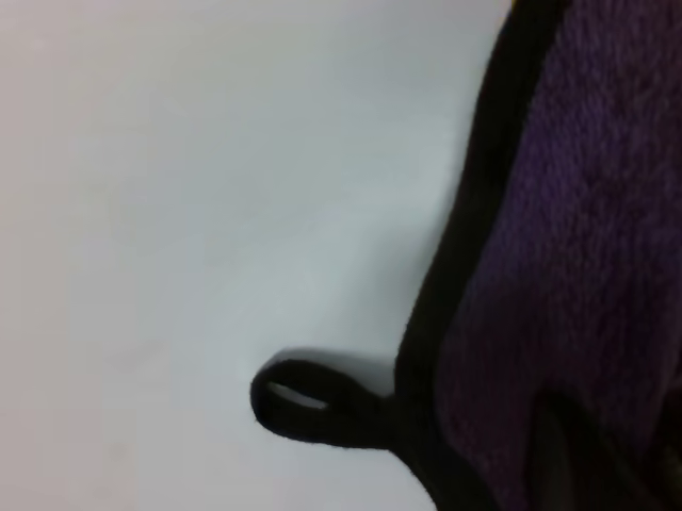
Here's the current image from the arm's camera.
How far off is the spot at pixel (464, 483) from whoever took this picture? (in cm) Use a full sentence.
The range from the camera to the spot at pixel (464, 483) is 14.6 centimetres.
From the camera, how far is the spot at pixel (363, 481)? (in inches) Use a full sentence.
In camera coordinates, the spot at pixel (363, 481) has a depth of 7.3 inches.
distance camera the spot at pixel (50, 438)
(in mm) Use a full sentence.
Along the camera's viewing axis, the spot at pixel (50, 438) is 201 millimetres out.
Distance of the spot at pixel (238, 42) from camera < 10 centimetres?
no
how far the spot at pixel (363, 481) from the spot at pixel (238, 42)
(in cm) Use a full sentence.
The distance of the spot at pixel (363, 481) from the spot at pixel (238, 42) is about 12.4 centimetres.
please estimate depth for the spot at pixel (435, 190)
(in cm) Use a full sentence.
In this image, the depth of the spot at pixel (435, 190) is roughly 16.0 centimetres.
